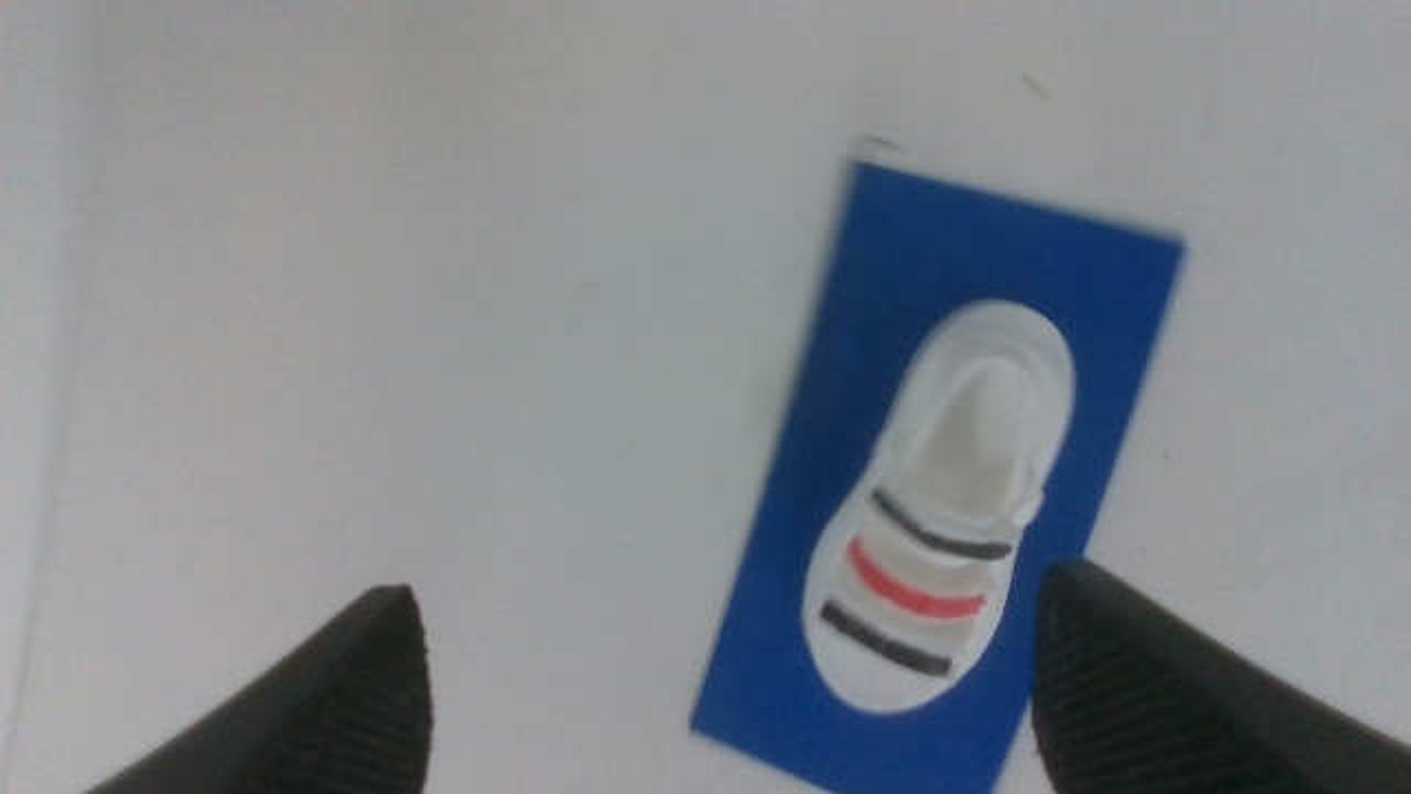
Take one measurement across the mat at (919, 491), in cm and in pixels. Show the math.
True size ≈ 9.9 cm
Opposite edges: (776, 450), (1085, 540)
Size in the image = sqrt((1085 - 776)^2 + (540 - 450)^2) = 322 px
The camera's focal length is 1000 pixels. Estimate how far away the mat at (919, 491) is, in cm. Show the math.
Distance from the camera = focal length * true size / size in the image = 1000 * 9.9 / 322 = 30.7 cm
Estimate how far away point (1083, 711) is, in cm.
10.7
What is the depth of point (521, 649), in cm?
35.5
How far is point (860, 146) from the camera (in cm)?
32.2
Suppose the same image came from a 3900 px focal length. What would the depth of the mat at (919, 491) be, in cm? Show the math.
Distance from the camera = focal length * true size / size in the image = 3900 * 9.9 / 322 = 119.9 cm
